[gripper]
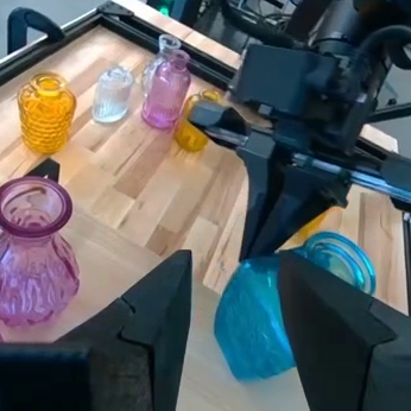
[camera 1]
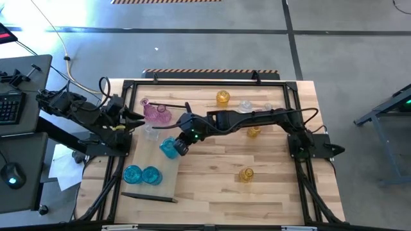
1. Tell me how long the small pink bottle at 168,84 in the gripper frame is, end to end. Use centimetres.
13.1
